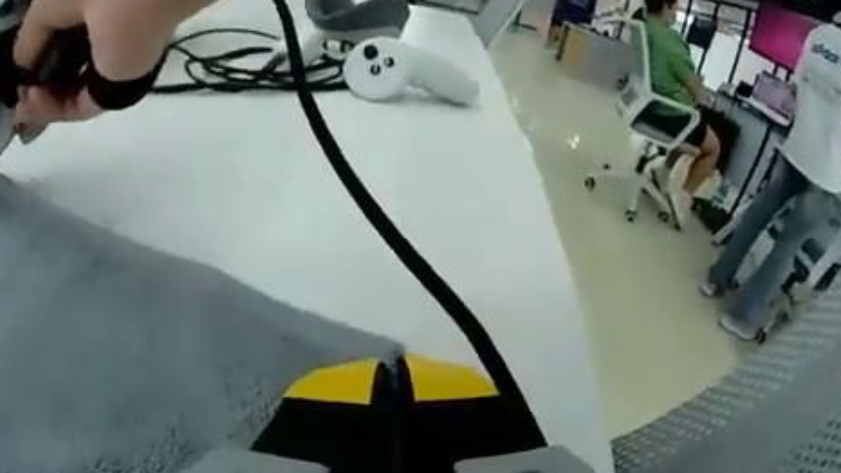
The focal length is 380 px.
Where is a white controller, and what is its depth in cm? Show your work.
Position in the image: (381, 67)
Edges: (343, 67), (460, 72)
Span in pixels = sqrt((460 - 343)^2 + (72 - 67)^2) = 117 px
Physical span ≈ 11.6 cm
Depth = focal length * physical span / span in pixels = 380 * 11.6 / 117 = 37.7 cm
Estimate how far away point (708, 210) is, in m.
1.935
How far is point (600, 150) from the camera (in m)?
2.565
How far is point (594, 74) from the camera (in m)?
4.558
